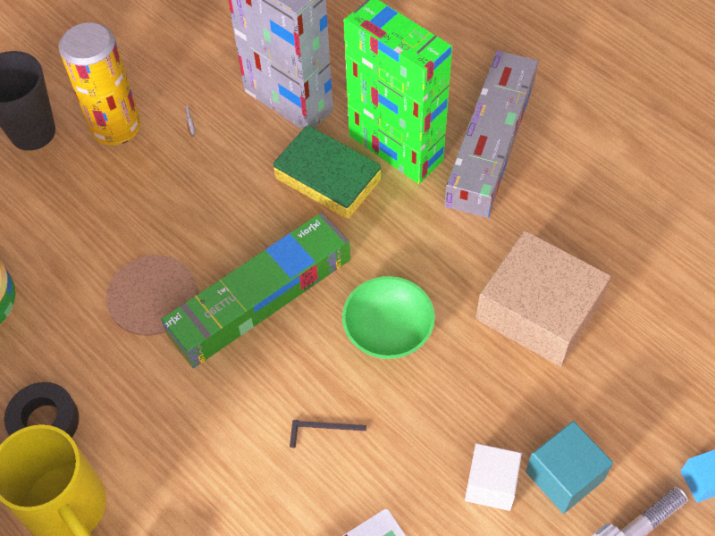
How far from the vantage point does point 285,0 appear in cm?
97.1

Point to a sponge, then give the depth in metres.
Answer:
(327, 171), 1.062 metres

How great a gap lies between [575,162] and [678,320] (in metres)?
0.20

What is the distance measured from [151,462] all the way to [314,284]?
22.4cm

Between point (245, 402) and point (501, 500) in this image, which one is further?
point (245, 402)

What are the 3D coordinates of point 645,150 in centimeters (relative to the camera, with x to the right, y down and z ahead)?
(29.5, -12.0, 109.8)

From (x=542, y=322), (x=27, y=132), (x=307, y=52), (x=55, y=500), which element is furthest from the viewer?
(x=27, y=132)

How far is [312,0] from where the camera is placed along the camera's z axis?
0.97 metres

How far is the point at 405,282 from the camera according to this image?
39.33 inches

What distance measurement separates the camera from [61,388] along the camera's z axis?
0.96 metres

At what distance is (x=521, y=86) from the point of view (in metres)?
1.10

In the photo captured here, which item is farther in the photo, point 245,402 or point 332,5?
point 332,5

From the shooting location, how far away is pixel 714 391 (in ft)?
3.16

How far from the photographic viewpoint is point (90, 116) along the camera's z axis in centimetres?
107.3

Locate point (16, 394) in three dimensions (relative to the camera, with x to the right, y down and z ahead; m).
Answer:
(-0.303, 0.113, 0.955)

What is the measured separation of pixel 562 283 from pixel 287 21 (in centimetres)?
34.6

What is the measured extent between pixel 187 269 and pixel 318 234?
0.13 m

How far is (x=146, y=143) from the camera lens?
1117mm

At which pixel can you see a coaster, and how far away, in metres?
(148, 293), 1.022 metres
